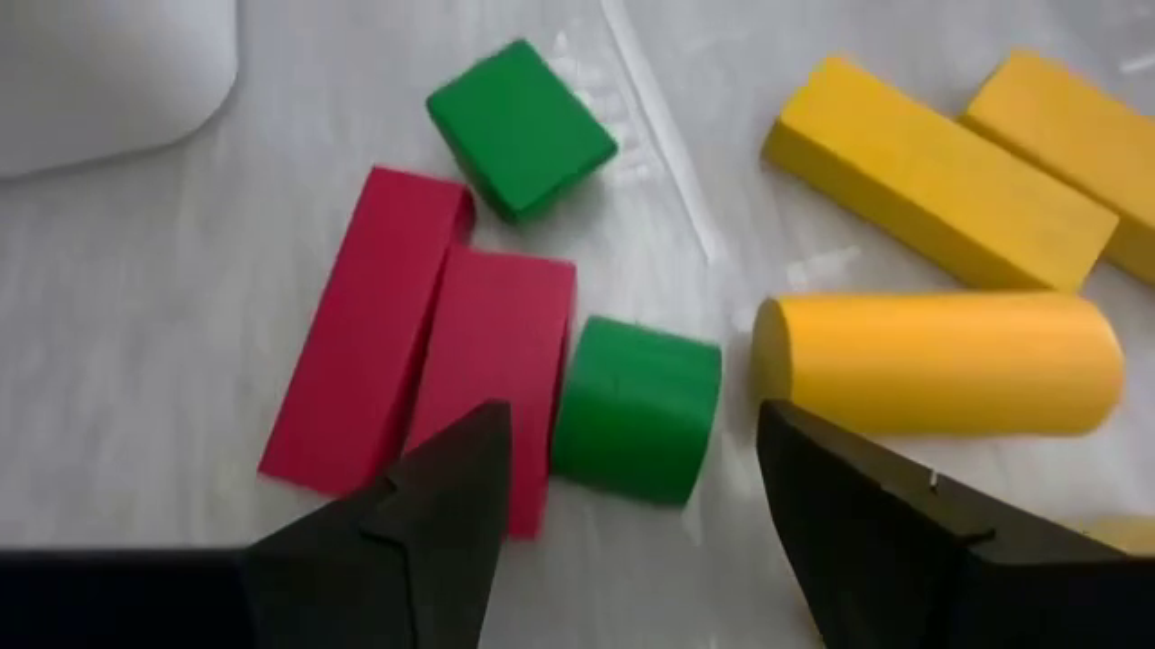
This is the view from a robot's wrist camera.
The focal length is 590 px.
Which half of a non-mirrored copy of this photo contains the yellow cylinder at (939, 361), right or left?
Right.
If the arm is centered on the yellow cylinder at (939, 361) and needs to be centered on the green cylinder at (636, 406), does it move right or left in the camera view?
Left.
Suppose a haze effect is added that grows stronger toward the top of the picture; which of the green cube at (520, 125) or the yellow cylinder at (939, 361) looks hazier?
The green cube.
